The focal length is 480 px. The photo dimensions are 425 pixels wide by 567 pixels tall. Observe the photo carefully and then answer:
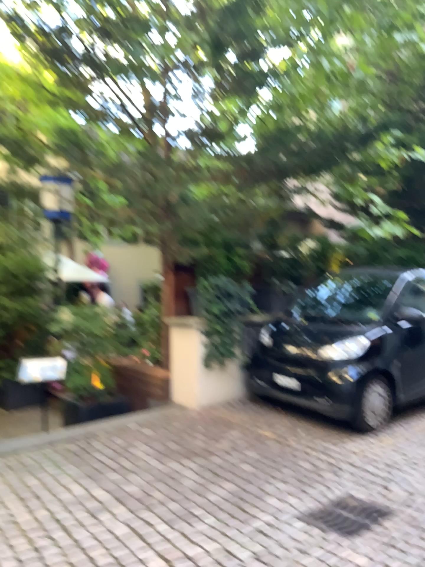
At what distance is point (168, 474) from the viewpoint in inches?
137

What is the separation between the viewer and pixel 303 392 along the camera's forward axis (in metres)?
4.49

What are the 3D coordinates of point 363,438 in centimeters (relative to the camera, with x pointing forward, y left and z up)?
(410, -130, -139)

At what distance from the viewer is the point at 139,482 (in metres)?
3.31

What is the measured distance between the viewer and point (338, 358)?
4.36 metres

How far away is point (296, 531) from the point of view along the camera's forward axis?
2688 millimetres

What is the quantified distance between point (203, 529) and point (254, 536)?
292 millimetres

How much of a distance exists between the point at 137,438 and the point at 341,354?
1.96 m

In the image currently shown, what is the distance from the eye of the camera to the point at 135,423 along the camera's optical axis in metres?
4.25

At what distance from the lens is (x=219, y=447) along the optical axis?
3.93m

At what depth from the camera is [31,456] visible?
376cm

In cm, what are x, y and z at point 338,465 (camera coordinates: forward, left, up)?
(363, -97, -143)

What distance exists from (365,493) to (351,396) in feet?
3.63

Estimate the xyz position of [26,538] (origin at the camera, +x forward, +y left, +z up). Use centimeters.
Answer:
(253, 98, -138)

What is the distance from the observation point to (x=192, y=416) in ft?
14.6
